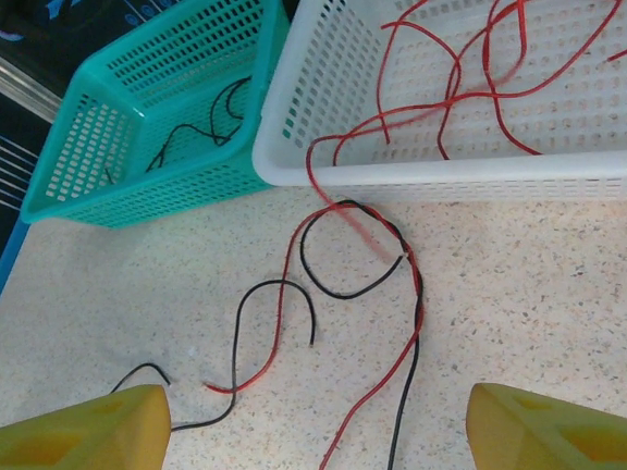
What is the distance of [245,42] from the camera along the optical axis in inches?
20.96

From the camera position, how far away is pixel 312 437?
32.0 centimetres

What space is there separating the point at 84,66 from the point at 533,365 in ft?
2.104

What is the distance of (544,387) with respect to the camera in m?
0.260

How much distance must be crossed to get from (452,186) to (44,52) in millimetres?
755

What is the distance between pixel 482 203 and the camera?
331 millimetres

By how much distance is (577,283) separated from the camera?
0.903 feet

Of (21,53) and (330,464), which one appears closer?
(330,464)

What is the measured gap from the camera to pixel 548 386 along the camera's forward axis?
0.260 meters

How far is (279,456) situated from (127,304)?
0.274m

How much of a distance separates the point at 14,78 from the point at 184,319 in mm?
638

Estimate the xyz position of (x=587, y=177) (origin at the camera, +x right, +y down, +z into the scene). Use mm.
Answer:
(129, -27, 202)

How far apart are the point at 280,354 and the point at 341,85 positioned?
0.247m

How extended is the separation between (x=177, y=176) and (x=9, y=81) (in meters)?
0.595

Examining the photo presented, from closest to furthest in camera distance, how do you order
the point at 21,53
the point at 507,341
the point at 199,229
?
the point at 507,341
the point at 199,229
the point at 21,53

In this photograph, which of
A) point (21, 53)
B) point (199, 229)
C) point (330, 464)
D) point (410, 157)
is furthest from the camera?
point (21, 53)

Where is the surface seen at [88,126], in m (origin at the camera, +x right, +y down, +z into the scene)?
(-0.310, -0.149, 0.586)

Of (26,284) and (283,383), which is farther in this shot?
(26,284)

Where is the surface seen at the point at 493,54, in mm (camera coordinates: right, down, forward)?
(156, -156, 373)

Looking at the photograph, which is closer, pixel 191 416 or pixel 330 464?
pixel 330 464

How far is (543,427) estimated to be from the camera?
0.069 m

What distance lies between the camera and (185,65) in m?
0.572

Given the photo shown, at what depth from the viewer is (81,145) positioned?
1.875 feet
